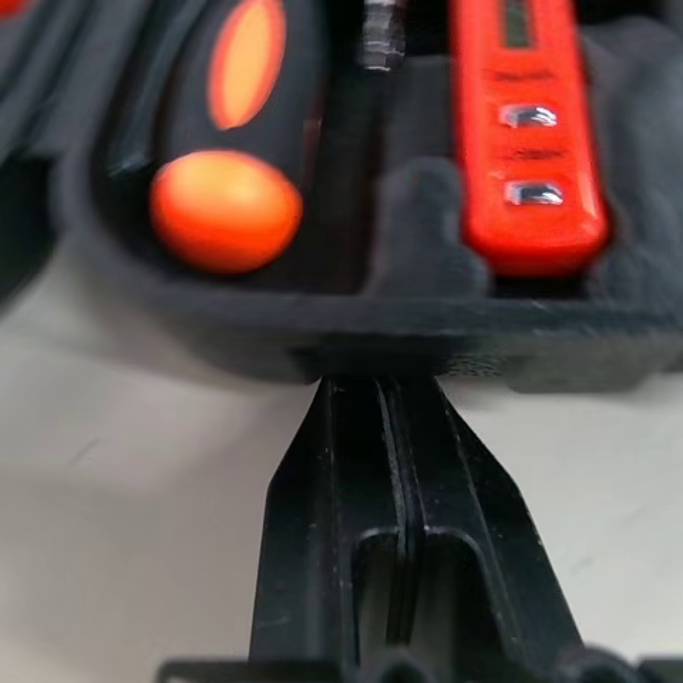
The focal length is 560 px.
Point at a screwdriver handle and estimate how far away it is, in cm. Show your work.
Pixel: (231, 155)
Edge pixels: (161, 123), (308, 141)
Apparent span = sqrt((308 - 161)**2 + (141 - 123)**2) = 148 px
Physical span ~ 2.5 cm
Distance = focal length * physical span / apparent span = 560 * 2.5 / 148 = 9.5 cm
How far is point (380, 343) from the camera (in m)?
0.071
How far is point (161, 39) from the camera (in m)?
0.101
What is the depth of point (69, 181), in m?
0.085
